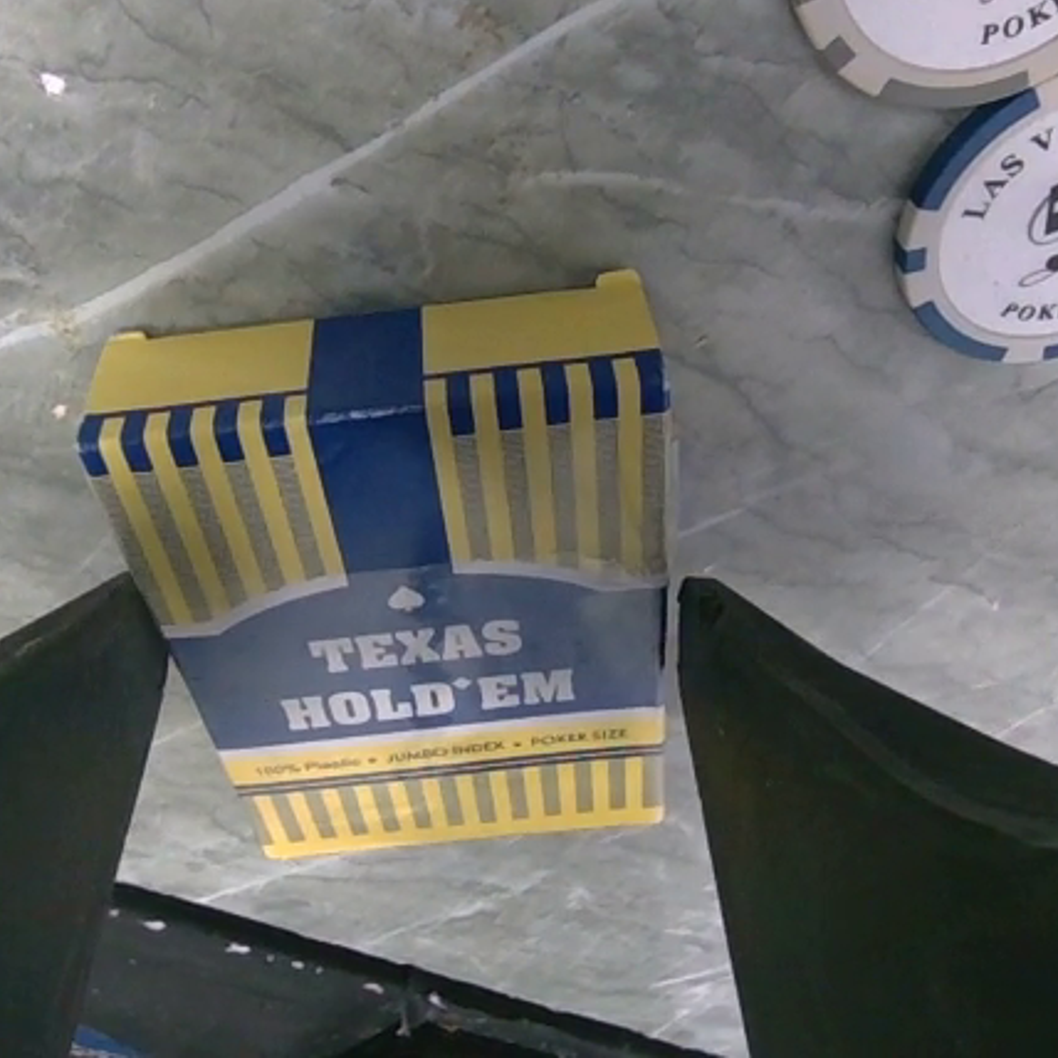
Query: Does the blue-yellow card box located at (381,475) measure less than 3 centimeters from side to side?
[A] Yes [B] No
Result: [B] No
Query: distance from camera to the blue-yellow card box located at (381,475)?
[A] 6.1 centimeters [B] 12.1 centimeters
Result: [B] 12.1 centimeters
